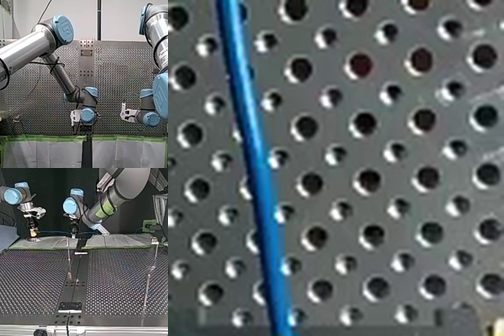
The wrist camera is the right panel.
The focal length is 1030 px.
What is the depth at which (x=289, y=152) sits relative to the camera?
0.354m

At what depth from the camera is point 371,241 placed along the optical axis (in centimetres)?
36.4

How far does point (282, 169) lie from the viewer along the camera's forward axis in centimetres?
35.5

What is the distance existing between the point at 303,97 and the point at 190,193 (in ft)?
0.178

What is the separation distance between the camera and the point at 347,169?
353 mm

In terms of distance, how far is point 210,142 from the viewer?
13.98 inches

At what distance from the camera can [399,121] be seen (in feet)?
1.137

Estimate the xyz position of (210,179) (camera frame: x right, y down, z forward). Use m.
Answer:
(-0.044, 0.004, 0.359)

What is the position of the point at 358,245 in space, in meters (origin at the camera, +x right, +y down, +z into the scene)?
(0.008, 0.027, 0.361)

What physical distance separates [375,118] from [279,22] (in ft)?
0.148

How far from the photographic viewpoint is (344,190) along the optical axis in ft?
1.167

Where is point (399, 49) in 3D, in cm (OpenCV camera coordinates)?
(2.1, -3.8, 34.0)

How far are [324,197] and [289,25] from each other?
0.197 ft

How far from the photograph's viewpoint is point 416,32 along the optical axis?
1.108 feet

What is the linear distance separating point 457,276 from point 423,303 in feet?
0.054

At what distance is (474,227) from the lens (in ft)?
1.164
